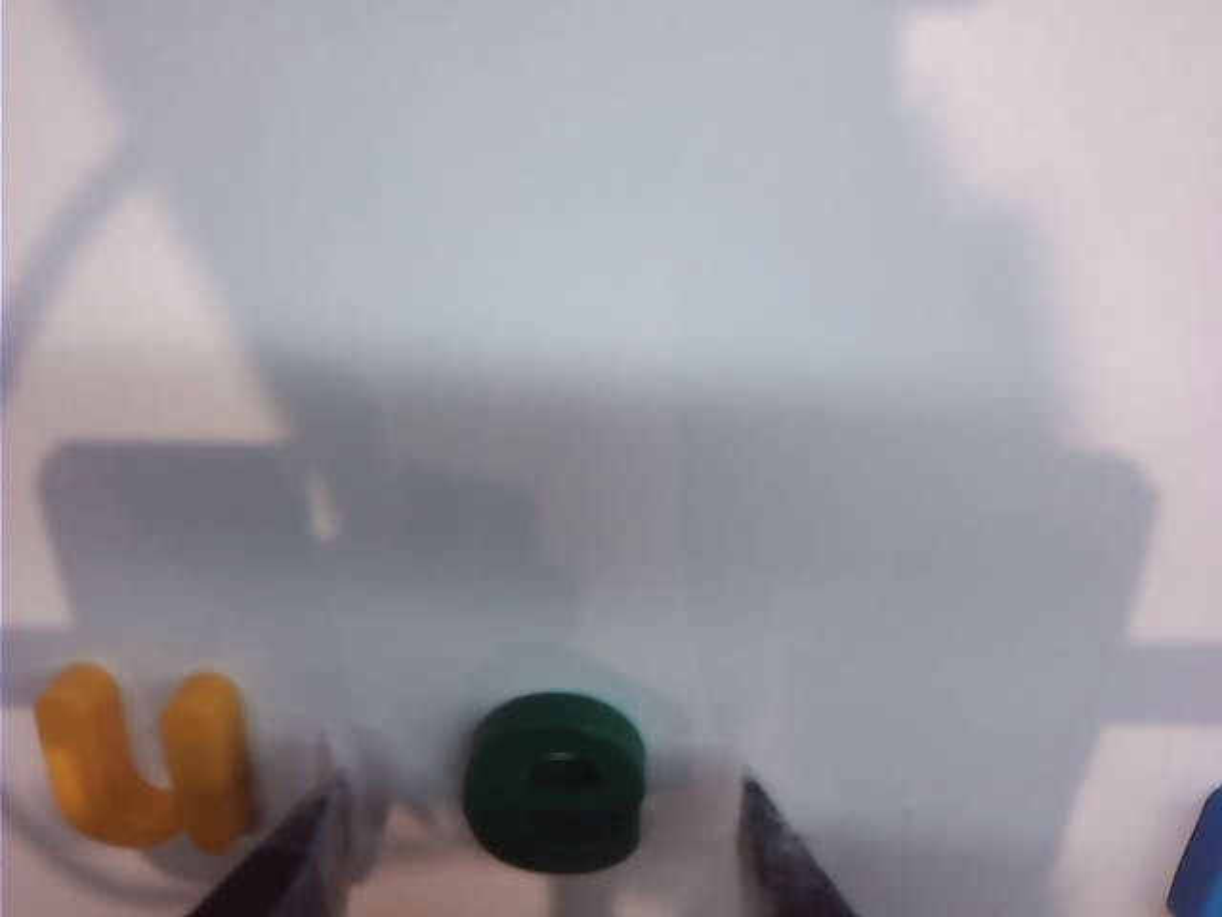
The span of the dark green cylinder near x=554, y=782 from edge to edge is 21 mm.
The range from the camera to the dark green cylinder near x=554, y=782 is 104 mm.
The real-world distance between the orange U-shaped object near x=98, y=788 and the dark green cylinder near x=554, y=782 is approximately 55 mm.
